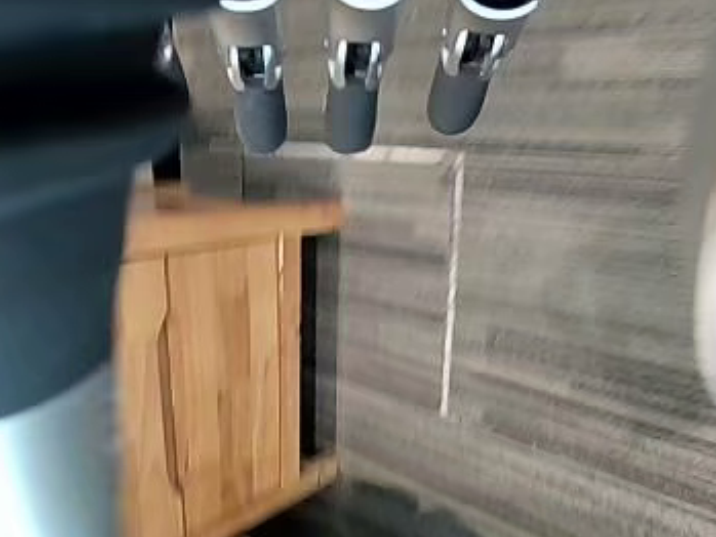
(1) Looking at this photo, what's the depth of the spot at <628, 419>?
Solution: 24.8 in
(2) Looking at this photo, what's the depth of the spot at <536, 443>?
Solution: 27.3 in
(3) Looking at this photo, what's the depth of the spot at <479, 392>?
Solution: 28.8 in
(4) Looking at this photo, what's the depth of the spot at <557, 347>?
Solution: 26.2 in
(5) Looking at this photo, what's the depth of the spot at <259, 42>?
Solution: 5.6 in
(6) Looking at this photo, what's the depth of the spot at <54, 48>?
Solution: 2.0 in
